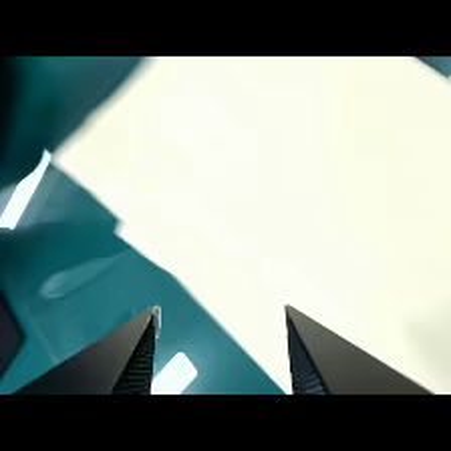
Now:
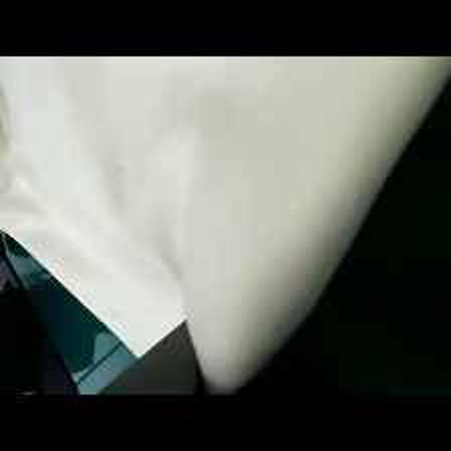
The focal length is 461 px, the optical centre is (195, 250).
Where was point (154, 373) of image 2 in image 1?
on the gripper
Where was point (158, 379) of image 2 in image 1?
on the gripper
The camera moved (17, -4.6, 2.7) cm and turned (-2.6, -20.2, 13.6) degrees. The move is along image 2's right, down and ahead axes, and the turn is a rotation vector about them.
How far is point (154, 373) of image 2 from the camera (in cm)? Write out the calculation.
Match in image 1: it moves with the camera, so can't triangulate
Depth by eye ≈ 11.3 cm
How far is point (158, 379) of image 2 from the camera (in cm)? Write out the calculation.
Match in image 1: it moves with the camera, so can't triangulate
Depth by eye ≈ 11.0 cm
